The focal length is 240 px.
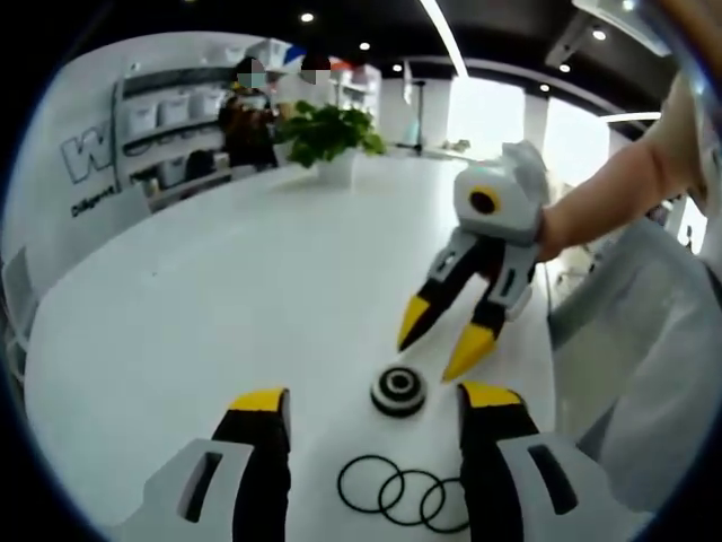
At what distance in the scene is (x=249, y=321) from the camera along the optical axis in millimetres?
236

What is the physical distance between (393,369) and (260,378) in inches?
4.49

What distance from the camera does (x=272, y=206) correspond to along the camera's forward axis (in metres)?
0.579

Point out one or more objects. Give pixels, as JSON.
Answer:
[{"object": "rubber ring", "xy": [397, 410]}]

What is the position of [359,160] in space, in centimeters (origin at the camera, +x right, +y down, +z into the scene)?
(-6.6, -71.5, 134.6)

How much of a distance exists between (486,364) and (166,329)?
0.358 metres

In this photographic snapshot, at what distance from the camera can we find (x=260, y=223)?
1.565 ft

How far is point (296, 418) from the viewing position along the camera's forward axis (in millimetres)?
153

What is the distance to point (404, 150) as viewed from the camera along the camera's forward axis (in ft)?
6.013

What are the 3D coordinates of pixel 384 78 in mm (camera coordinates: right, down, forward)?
(291, -4156, 3732)

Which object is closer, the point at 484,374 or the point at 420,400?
the point at 420,400

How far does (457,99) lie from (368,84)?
1.873 meters

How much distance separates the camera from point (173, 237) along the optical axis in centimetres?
43.5

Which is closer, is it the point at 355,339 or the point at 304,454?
the point at 304,454

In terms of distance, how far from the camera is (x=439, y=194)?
2.295 feet

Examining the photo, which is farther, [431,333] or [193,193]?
[193,193]

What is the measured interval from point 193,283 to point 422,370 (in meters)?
0.327

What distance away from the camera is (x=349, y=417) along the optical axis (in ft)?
0.518
